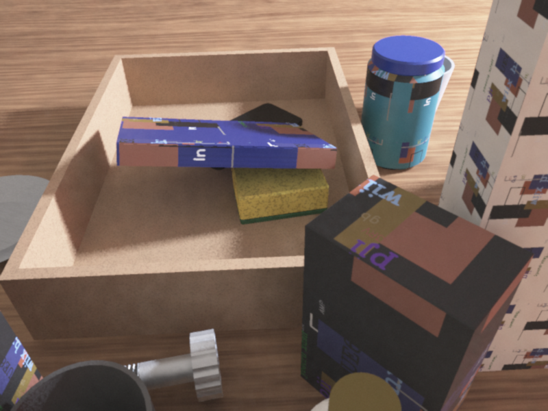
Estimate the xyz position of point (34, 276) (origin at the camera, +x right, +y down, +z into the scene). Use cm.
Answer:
(-17.4, 5.2, 34.7)

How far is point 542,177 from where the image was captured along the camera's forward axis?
243 millimetres

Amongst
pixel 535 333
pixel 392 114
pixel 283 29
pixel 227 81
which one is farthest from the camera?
pixel 283 29

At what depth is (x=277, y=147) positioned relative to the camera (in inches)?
17.64

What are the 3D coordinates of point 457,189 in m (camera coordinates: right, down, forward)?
(0.112, -0.010, 0.291)

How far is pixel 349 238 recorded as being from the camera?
25.3cm

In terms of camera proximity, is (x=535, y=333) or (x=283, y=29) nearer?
(x=535, y=333)

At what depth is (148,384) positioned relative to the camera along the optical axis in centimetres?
33.2

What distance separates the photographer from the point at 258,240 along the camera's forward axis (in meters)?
0.474

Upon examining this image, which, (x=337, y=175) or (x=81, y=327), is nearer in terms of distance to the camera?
(x=81, y=327)

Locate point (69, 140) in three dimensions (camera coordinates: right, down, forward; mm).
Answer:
(-269, -86, 628)

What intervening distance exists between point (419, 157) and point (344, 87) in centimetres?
12.0

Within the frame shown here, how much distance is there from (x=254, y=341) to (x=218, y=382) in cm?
6.7

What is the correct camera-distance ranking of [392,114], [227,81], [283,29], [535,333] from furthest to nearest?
1. [283,29]
2. [227,81]
3. [392,114]
4. [535,333]

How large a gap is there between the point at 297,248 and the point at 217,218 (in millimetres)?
94

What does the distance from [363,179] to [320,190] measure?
4.8cm

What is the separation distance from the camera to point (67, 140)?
628mm

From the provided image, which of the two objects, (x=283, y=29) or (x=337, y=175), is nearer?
(x=337, y=175)

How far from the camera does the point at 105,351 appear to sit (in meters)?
0.385

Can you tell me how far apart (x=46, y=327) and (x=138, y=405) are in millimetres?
132

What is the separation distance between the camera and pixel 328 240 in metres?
0.254

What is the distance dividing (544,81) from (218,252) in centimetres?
32.3

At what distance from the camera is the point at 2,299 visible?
428 millimetres
